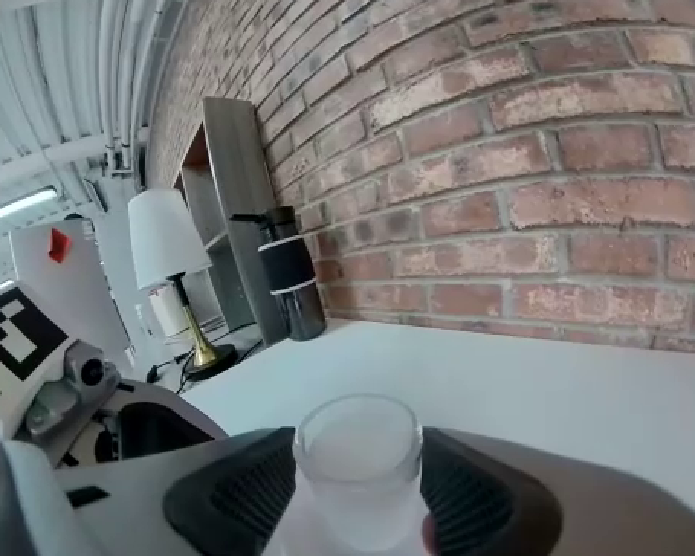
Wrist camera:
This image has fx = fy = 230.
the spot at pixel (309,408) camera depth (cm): 24
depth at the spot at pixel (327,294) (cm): 53
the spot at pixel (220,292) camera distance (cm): 66
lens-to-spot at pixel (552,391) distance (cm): 16
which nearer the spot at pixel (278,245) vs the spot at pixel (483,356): spot at pixel (483,356)
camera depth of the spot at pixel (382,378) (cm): 26
